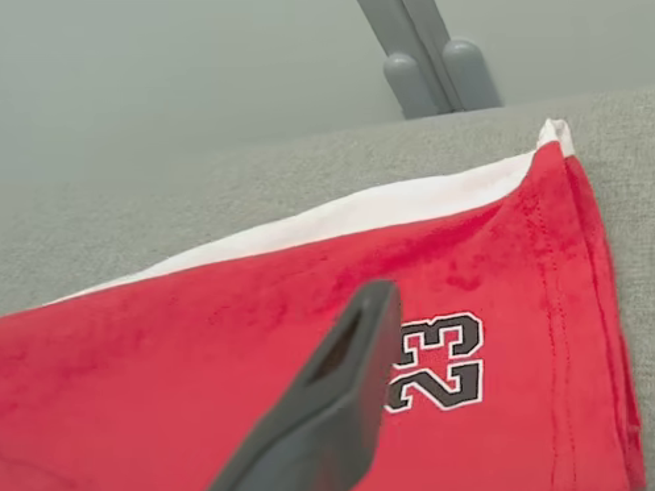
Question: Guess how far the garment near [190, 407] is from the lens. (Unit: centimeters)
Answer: approx. 24.9cm

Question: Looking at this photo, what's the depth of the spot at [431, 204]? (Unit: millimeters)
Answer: approx. 255mm

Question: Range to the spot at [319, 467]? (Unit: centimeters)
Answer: approx. 8.0cm

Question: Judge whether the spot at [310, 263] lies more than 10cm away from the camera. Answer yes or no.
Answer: yes

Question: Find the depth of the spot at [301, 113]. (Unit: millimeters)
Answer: approx. 792mm

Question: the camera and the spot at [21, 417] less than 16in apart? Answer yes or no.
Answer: yes

